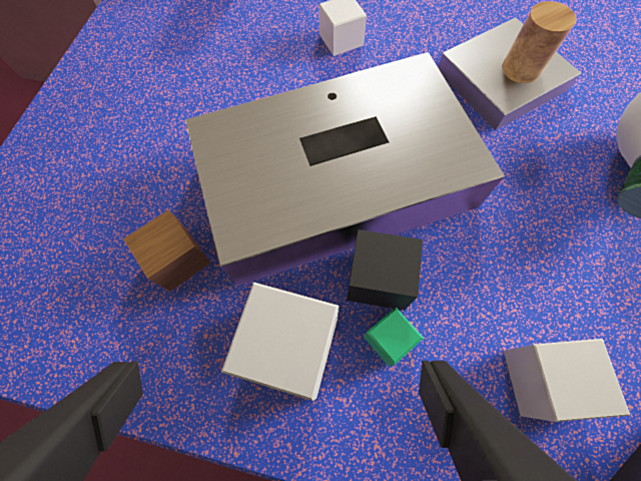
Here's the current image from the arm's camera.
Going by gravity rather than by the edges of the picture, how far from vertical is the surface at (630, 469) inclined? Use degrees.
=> 0
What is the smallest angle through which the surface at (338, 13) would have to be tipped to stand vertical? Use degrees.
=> 90
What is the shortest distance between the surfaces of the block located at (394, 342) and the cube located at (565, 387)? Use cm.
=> 4.4
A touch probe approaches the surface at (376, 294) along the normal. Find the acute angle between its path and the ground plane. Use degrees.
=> 1
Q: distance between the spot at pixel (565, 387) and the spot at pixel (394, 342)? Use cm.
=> 7.0
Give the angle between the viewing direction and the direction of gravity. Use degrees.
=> 22
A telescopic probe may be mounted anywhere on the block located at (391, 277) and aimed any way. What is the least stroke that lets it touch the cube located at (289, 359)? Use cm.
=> 1.2
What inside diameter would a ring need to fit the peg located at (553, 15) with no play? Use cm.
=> 2.4
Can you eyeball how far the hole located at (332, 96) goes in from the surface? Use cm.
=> 0.5
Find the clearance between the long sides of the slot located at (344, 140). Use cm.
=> 1.9
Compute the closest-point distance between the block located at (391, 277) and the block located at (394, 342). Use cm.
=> 0.3
